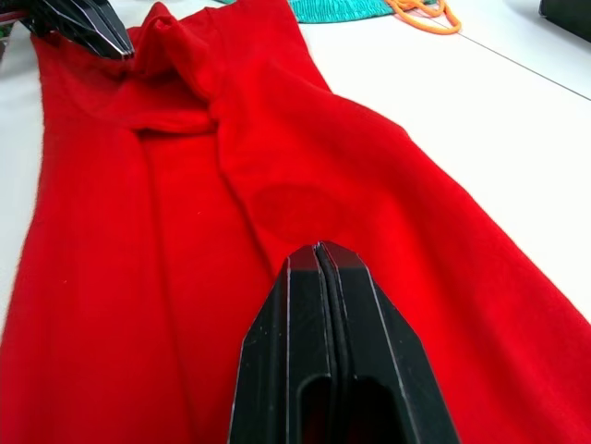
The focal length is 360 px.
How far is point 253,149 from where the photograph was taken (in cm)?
16.3

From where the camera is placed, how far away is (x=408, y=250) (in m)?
0.113

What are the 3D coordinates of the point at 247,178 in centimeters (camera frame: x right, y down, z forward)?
(-2.0, -1.7, 14.8)

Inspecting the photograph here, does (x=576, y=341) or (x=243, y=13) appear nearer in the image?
(x=576, y=341)

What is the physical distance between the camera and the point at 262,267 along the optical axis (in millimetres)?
119

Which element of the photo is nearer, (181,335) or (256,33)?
(181,335)

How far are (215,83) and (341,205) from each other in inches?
4.62

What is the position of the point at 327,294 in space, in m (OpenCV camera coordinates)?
(0.006, 0.014, 0.068)

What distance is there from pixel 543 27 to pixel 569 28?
22 millimetres

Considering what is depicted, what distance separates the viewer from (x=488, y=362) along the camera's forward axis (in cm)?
8.9

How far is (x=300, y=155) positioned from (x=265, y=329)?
10.3 centimetres

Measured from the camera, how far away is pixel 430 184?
124mm

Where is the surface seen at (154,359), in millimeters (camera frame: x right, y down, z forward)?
(-40, 39, 102)

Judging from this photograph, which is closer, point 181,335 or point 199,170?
point 181,335

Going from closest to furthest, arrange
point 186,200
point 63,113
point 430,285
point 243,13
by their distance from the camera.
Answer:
1. point 430,285
2. point 186,200
3. point 63,113
4. point 243,13

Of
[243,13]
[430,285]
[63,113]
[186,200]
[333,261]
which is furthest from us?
[243,13]

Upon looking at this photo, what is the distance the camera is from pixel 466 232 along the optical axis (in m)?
0.110

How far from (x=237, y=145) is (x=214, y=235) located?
0.054 m

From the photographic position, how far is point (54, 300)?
0.116m

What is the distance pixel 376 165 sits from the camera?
138 mm

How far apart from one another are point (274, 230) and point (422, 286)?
51mm

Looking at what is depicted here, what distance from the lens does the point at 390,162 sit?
5.33 inches

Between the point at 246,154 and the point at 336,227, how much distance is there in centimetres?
6.0
